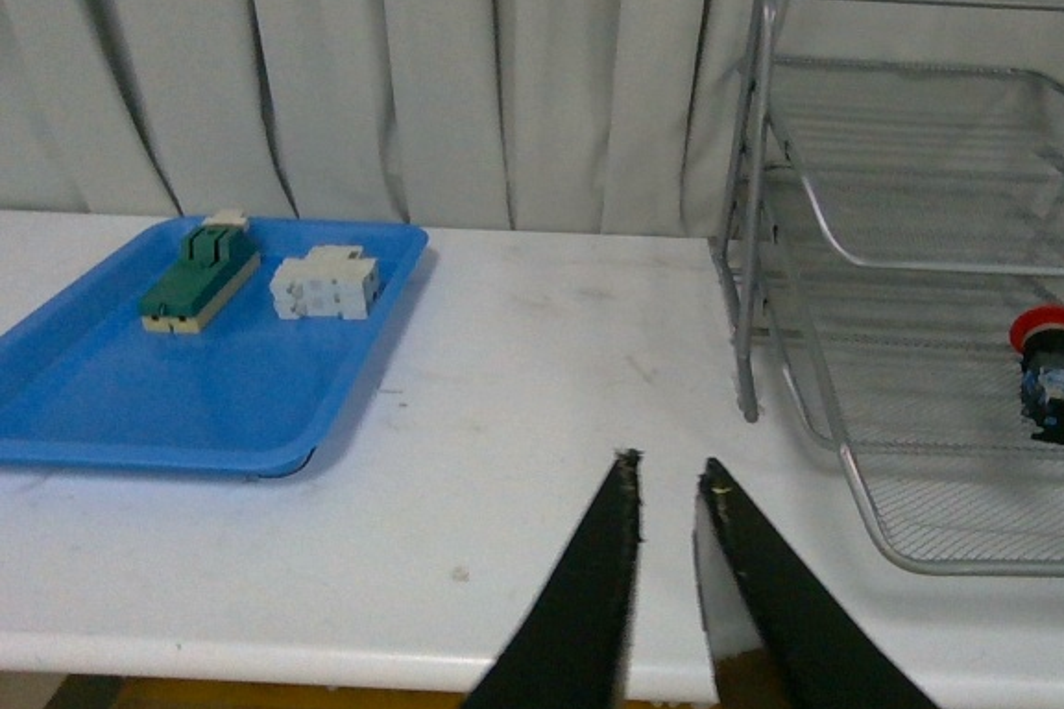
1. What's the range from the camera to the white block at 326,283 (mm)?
It's 592mm away.
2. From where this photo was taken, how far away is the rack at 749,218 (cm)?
It's about 51.9cm away.
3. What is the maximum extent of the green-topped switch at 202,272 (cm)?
Around 12.1cm long.
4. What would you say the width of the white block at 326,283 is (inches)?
That'd be about 3.3in.
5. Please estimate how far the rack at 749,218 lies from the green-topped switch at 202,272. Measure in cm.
~44.4cm
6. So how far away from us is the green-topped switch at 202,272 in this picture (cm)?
Its depth is about 60.9cm.
